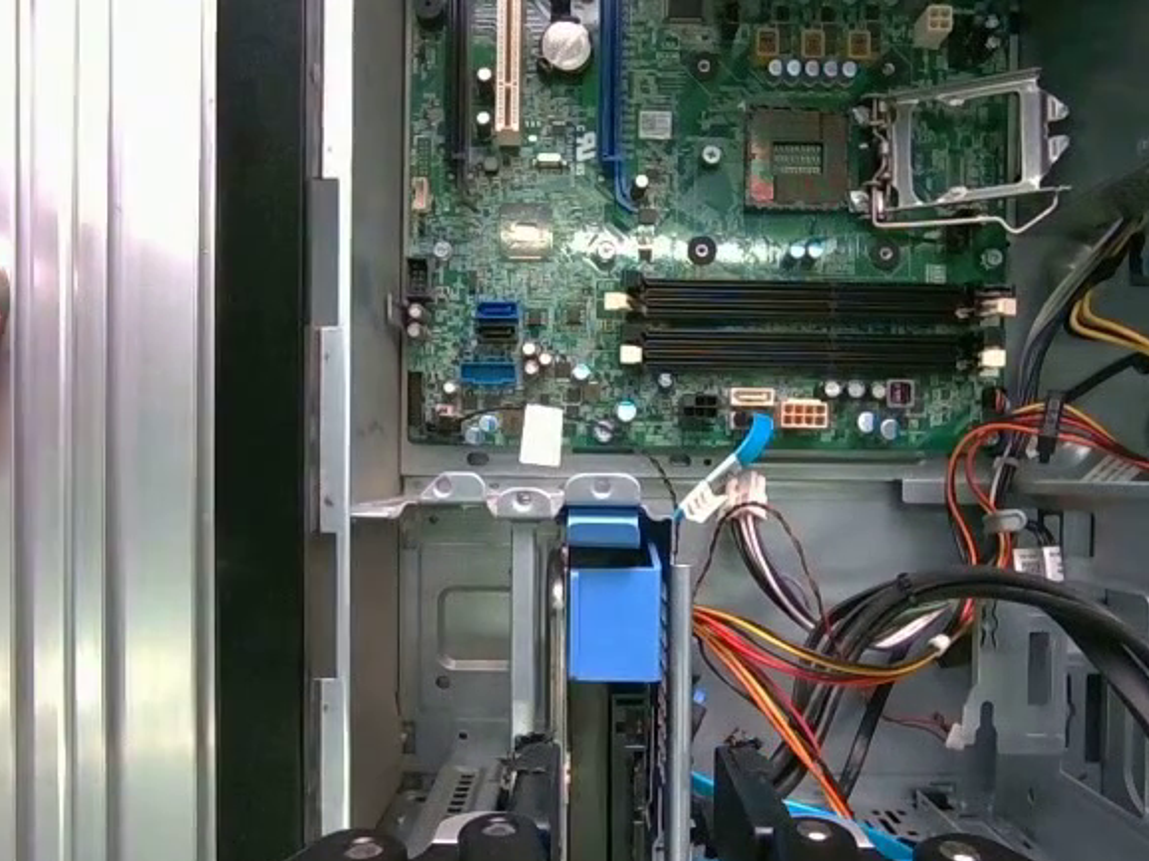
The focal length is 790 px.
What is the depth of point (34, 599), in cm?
34.1
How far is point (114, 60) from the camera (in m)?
0.338
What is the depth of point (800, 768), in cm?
27.3
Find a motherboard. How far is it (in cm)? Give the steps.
Pixel: (651, 253)
Opposite edges: (408, 226), (1000, 226)
Size in the image = 1000 - 408 = 592 px
True size ≈ 24.3 cm
Distance from the camera = focal length · true size / size in the image = 790 · 24.3 / 592 = 32.4 cm
